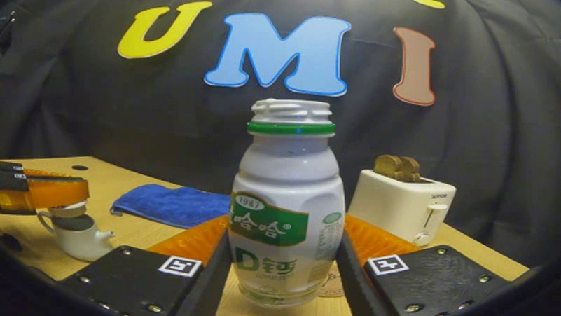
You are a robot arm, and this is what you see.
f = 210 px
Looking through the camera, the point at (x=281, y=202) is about 0.086 m away.
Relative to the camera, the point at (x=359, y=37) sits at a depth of 0.471 m.
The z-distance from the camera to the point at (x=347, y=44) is 0.477 m.
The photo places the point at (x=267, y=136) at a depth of 0.089 m.
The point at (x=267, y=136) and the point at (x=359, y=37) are 0.582 m apart.
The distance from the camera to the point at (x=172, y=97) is 0.512 m.
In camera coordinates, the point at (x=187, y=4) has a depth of 0.449 m.
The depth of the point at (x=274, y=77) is 0.499 m.
